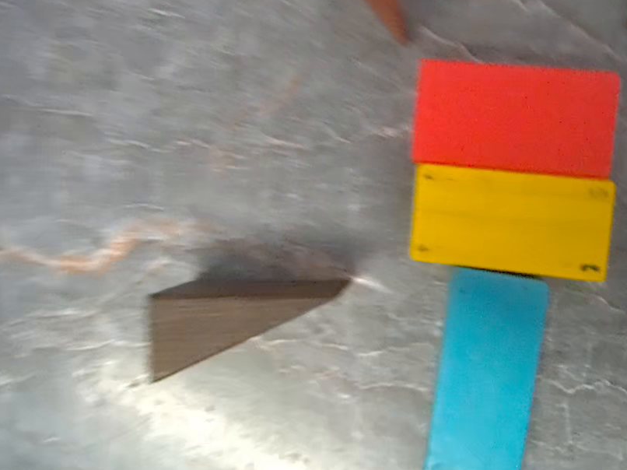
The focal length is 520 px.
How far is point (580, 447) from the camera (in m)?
0.17
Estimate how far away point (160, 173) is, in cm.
18.7
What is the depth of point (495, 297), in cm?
16.0
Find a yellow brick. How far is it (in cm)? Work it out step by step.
Pixel: (507, 222)
Opposite edges: (413, 214), (610, 231)
Apparent size = sqrt((610 - 413)**2 + (231 - 214)**2) = 198 px
Real size ~ 5.8 cm
Depth = focal length * real size / apparent size = 520 * 5.8 / 198 = 15.2 cm
